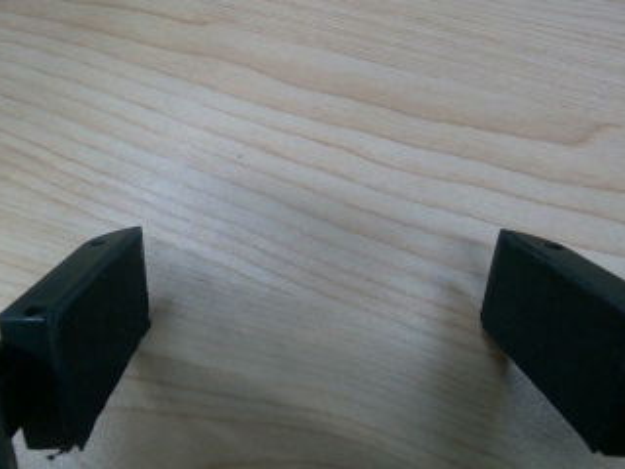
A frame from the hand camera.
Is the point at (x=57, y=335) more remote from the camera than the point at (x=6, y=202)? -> no
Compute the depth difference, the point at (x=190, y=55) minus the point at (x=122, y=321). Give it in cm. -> 6.5
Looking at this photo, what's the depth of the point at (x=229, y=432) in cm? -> 8.9
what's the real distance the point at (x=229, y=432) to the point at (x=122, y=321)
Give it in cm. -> 3.4
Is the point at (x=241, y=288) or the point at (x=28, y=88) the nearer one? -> point at (x=241, y=288)
